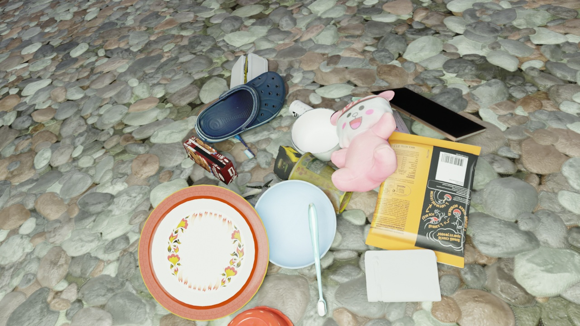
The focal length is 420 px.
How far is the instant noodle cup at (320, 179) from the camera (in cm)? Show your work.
Opposite edges: (295, 163), (349, 201)
Real size: about 12.5 cm
Size in pixels = sqrt((349 - 295)^2 + (201 - 163)^2) = 66 px
Depth = focal length * real size / size in pixels = 420 * 12.5 / 66 = 79.5 cm
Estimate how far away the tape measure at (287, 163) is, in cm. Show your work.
Opposite edges: (292, 147), (276, 175)
Real size: about 6.7 cm
Size in pixels = sqrt((292 - 276)^2 + (175 - 147)^2) = 32 px
Depth = focal length * real size / size in pixels = 420 * 6.7 / 32 = 87.9 cm
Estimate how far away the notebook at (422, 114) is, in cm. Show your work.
Opposite edges: (379, 90), (470, 136)
Real size: about 21.4 cm
Size in pixels = sqrt((470 - 379)^2 + (136 - 90)^2) = 102 px
Depth = focal length * real size / size in pixels = 420 * 21.4 / 102 = 88.1 cm
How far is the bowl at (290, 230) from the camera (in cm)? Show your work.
Opposite edges: (295, 180), (295, 268)
Real size: about 15.8 cm
Size in pixels = 268 - 180 = 88 px
Depth = focal length * real size / size in pixels = 420 * 15.8 / 88 = 75.4 cm
